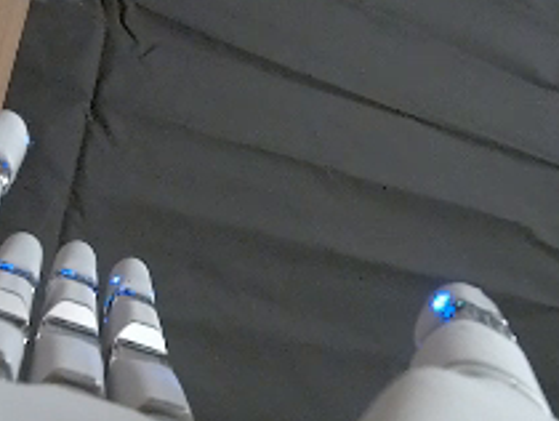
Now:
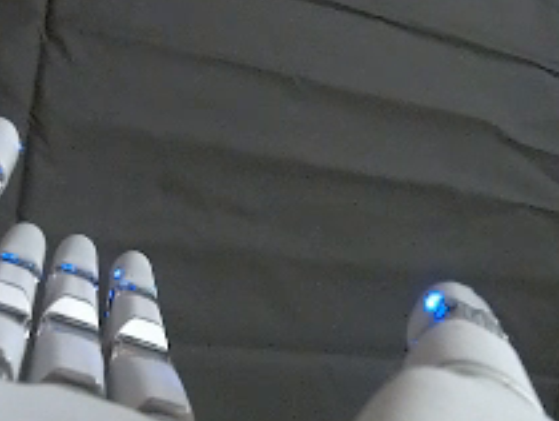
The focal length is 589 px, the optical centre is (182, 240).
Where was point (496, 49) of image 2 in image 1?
[528, 153]
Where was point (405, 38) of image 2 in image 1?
[438, 137]
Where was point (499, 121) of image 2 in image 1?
[530, 223]
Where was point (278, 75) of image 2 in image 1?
[311, 166]
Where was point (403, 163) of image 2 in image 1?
[432, 259]
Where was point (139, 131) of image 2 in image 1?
[173, 212]
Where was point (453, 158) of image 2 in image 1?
[483, 257]
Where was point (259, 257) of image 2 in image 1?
[284, 342]
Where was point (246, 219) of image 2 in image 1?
[272, 304]
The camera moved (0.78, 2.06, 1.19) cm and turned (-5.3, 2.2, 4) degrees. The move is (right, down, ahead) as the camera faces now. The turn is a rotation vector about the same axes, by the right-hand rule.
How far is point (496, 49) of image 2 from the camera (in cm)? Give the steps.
Match in image 1: (528, 153)
Lens distortion: small, but non-square pixels can throw off triangulation
Estimated depth ≈ 73.6 cm
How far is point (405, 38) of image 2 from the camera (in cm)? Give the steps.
Match in image 1: (438, 137)
Lens distortion: small, but non-square pixels can throw off triangulation
Estimated depth ≈ 70.5 cm
